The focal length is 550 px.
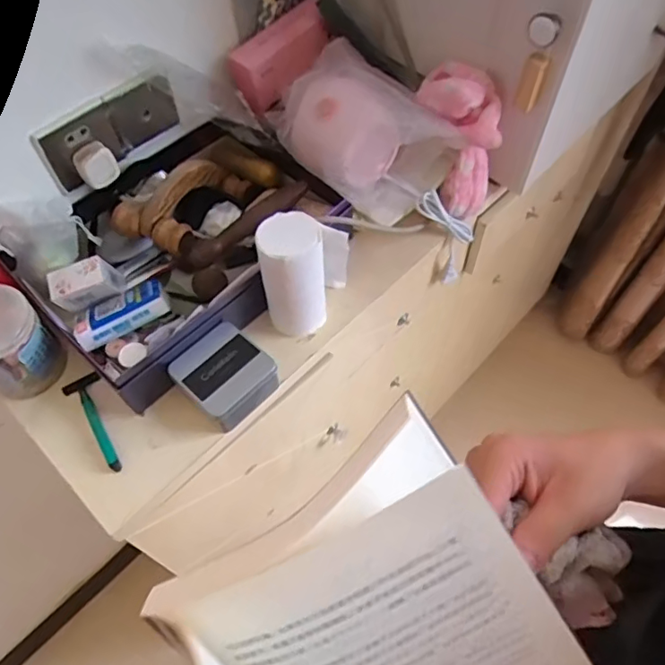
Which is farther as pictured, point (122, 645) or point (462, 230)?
point (122, 645)

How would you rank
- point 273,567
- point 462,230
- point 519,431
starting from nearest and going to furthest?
point 273,567, point 462,230, point 519,431

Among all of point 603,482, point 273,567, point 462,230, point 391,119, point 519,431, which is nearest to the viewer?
point 273,567

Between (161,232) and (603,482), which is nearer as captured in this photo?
(603,482)

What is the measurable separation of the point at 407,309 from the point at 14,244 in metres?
1.170

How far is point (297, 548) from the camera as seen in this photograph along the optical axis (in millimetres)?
201

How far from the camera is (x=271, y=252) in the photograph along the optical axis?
535 millimetres

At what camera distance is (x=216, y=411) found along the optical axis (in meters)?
0.561

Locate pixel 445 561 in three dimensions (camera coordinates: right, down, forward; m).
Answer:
(0.042, 0.086, 0.207)

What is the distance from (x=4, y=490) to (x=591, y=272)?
1.706 meters

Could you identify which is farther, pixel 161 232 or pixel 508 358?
pixel 508 358

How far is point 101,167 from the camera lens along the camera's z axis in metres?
0.657

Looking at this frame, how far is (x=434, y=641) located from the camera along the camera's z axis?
0.223 meters

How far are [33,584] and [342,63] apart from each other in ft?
4.805

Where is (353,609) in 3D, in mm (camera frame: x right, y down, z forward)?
(8, 105, 210)

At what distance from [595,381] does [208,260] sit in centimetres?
152.8

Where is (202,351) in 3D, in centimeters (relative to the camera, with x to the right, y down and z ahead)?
(-13.9, 2.1, 59.6)

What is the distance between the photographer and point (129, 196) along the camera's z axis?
0.697 meters

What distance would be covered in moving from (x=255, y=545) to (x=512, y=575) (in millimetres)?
100

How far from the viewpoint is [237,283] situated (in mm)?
604

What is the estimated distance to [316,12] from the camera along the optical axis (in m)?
0.733

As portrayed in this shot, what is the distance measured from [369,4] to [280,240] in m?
0.420

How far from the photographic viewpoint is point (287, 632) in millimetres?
215
